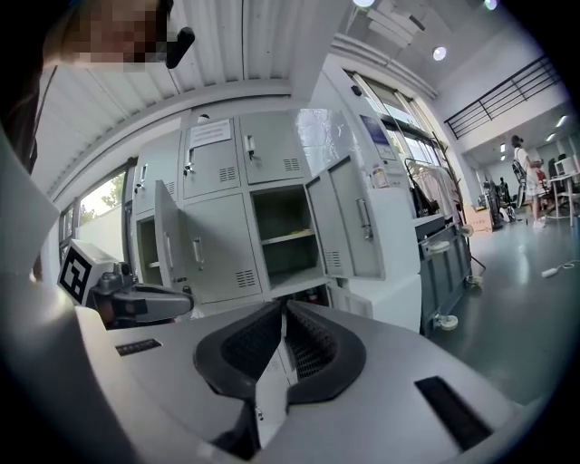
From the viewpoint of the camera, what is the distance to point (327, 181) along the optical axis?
0.496 metres

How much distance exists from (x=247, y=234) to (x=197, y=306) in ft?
1.246

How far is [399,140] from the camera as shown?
6.428ft

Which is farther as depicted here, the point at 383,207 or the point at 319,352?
the point at 383,207

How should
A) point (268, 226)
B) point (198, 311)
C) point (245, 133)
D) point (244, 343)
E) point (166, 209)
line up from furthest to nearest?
point (268, 226)
point (245, 133)
point (198, 311)
point (166, 209)
point (244, 343)

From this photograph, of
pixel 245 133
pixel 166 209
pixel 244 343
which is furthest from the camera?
pixel 245 133

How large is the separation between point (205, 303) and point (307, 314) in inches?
23.04

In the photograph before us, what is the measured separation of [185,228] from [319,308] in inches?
24.16

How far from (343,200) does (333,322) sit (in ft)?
1.520

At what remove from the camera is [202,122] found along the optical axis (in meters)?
0.548

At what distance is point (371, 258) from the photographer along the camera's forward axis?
40.1 cm

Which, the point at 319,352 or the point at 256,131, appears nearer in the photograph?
the point at 319,352

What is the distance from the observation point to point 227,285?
0.504 m

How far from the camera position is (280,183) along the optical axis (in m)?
0.583

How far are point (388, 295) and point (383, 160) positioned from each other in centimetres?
149.3

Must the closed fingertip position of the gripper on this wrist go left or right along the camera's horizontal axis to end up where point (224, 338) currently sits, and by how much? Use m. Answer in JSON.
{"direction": "left", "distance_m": 0.021}

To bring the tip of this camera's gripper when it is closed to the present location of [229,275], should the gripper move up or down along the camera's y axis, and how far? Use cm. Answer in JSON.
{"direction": "down", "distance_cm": 11.9}

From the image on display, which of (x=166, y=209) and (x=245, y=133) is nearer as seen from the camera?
(x=166, y=209)

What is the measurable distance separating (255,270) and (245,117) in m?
0.779

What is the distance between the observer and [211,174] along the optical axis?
21.14 inches

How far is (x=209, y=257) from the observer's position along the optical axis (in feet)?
1.657

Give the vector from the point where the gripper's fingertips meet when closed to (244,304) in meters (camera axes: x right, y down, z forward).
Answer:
(-0.171, 0.239, 0.399)

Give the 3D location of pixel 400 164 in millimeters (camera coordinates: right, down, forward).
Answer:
(1419, -869, 1346)

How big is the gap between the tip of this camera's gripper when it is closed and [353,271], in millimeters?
434

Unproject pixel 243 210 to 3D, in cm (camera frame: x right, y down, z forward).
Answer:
(-18.4, -9.2, 54.6)

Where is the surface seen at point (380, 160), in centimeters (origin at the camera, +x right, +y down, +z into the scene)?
(104.1, -81.6, 127.6)

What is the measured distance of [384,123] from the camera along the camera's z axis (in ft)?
6.290
